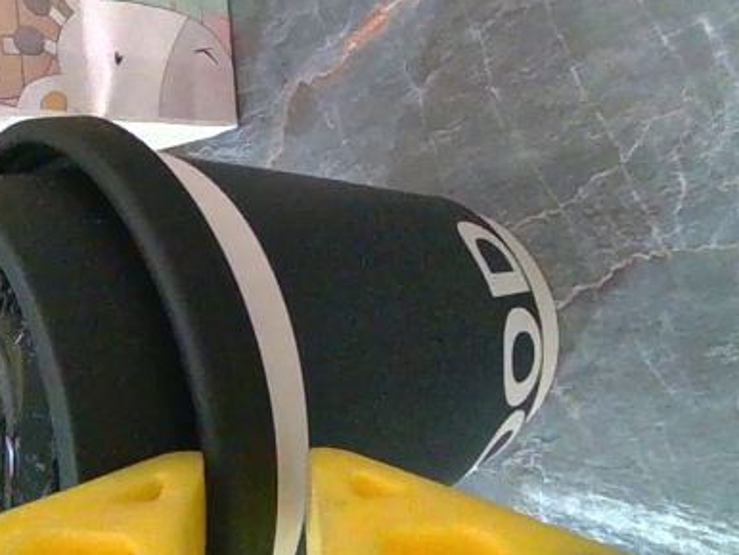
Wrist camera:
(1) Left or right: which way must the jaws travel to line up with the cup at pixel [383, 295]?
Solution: Right.
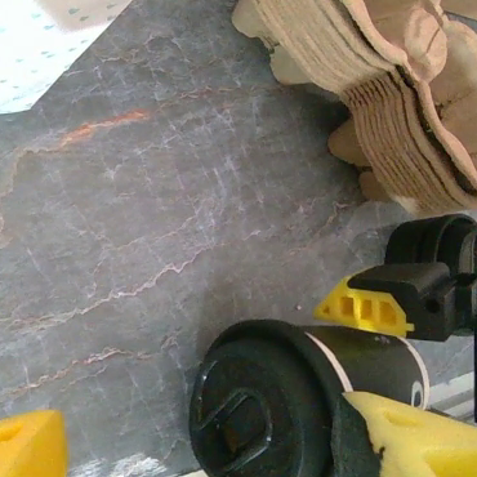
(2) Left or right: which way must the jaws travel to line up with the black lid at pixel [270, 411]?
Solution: Right.
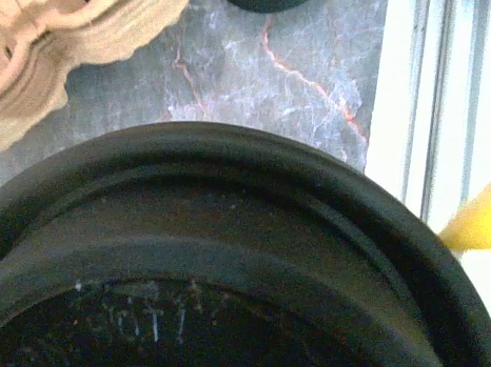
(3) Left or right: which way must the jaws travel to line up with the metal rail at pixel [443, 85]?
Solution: Right.
